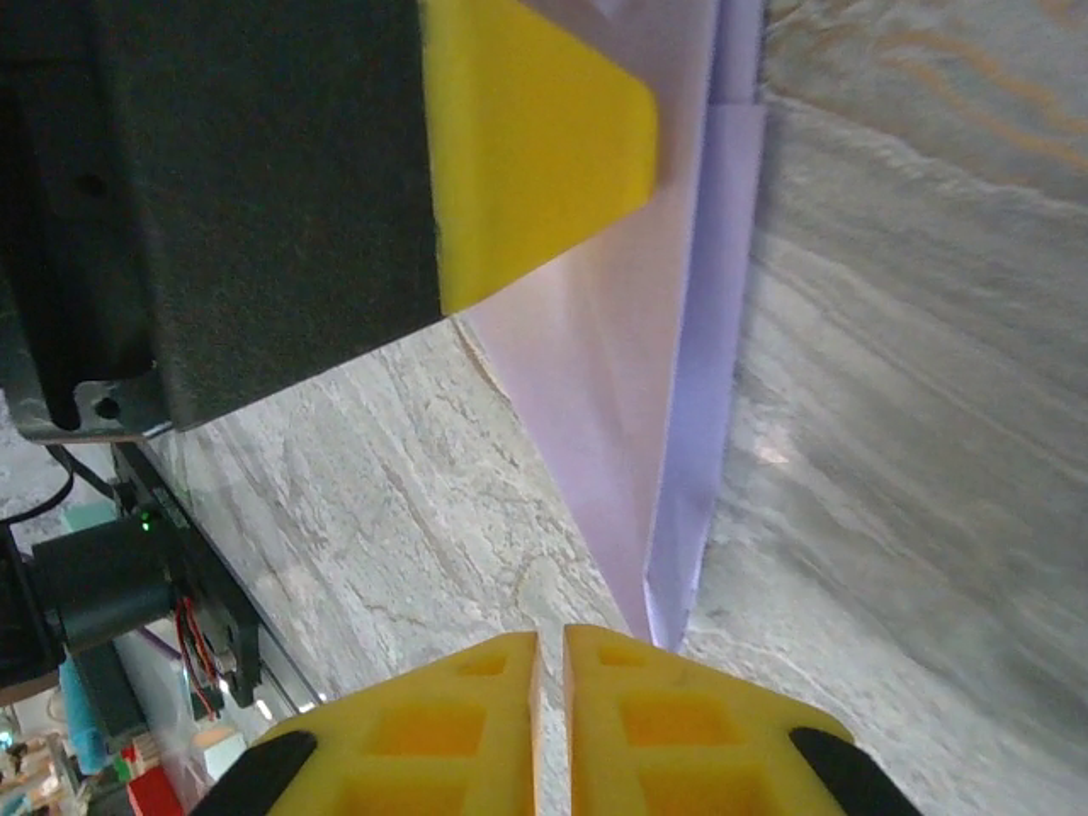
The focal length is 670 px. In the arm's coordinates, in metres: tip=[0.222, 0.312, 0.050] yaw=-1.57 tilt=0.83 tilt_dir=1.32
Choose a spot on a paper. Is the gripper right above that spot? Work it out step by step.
Paper: pixel (609, 344)
Going straight down, the gripper lands at: (696, 572)
Error right in the picture ~ -0.019 m
Error up in the picture ~ 0.038 m
Picture right, in the arm's axes = (cos(yaw), sin(yaw)) = (cos(-1.57), sin(-1.57)) = (0.001, -1.000)
Picture up, in the arm's axes = (-sin(yaw), cos(yaw)) = (1.000, 0.001)
Move = error right * picture right + error up * picture up = -0.019 * (0.001, -1.000) + 0.038 * (1.000, 0.001) = (0.038, 0.019) m
Goal = tip + move = (0.222, 0.312) + (0.038, 0.019) = (0.260, 0.331) m
Length of the move = sqrt(0.038**2 + 0.019**2) = 0.042 m
Lined up (within 0.02 m)? 0.042 >= 0.02, so no
